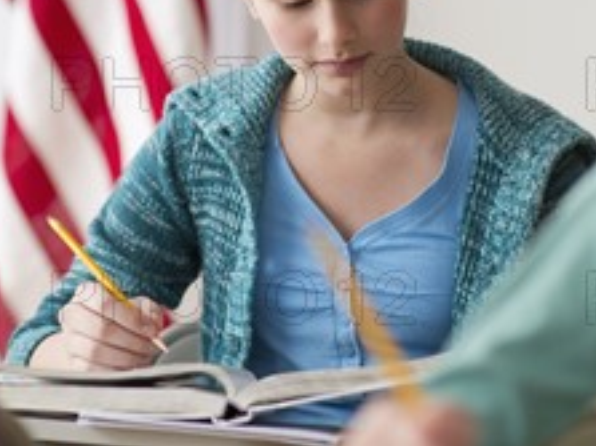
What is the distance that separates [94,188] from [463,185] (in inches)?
118

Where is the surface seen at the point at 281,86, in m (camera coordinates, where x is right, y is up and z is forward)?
(-0.02, 0.17, 5.54)

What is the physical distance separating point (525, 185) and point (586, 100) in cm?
301

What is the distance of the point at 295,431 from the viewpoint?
176 inches

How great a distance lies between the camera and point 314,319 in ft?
17.3

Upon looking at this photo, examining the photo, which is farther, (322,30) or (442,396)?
(322,30)

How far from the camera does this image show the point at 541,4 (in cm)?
823

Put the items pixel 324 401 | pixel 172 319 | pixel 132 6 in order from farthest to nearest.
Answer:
pixel 132 6
pixel 172 319
pixel 324 401

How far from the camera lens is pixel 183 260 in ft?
18.2

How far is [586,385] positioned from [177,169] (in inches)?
105

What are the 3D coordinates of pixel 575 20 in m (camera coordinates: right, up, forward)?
(0.50, 0.37, 8.22)

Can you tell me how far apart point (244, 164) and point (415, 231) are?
0.23 meters

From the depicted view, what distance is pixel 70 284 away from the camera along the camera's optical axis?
5495 millimetres

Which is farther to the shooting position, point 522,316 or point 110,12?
point 110,12

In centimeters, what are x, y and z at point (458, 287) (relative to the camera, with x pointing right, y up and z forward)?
(18, -7, 518)

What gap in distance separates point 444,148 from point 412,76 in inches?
6.0

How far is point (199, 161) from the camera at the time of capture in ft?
17.9

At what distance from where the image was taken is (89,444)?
4606mm

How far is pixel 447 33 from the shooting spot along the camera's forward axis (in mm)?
8284

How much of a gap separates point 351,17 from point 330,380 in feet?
2.51

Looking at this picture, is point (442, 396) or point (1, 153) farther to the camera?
point (1, 153)

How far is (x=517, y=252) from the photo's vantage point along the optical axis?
5160 mm

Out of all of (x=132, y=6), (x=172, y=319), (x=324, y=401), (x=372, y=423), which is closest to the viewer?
(x=372, y=423)
